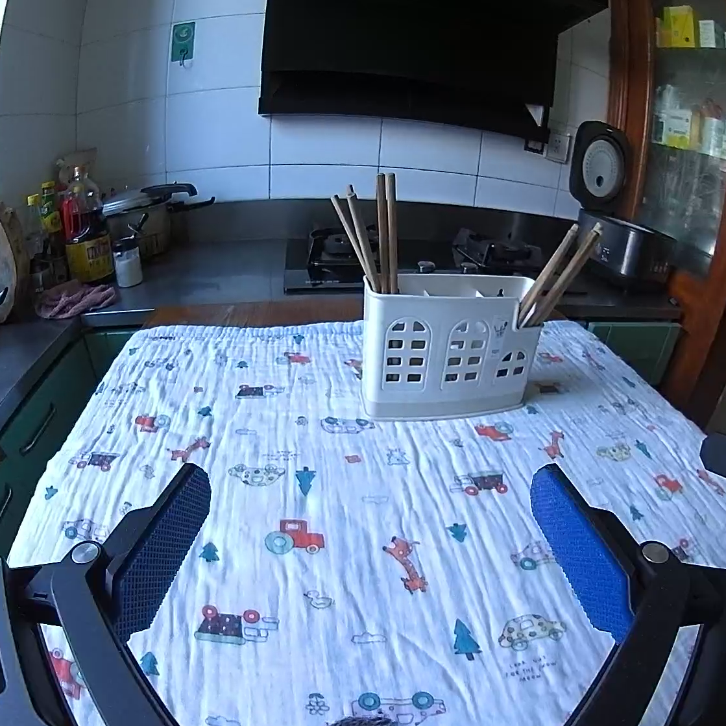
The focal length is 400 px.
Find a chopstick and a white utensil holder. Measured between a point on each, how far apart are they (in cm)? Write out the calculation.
Chopstick: at (592, 239), depth ≈ 30.6 cm
White utensil holder: at (447, 350), depth ≈ 38.9 cm
Difference in the image plane ≈ 15.5 cm
Depth difference = 38.9 − 30.6 = 8.3 cm
Distance = √(difference in the image plane² + depth difference²) = √(15.5² + 8.3²) = 17.6 cm
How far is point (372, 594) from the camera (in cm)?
24.6
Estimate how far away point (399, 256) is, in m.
1.053
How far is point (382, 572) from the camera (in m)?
0.263
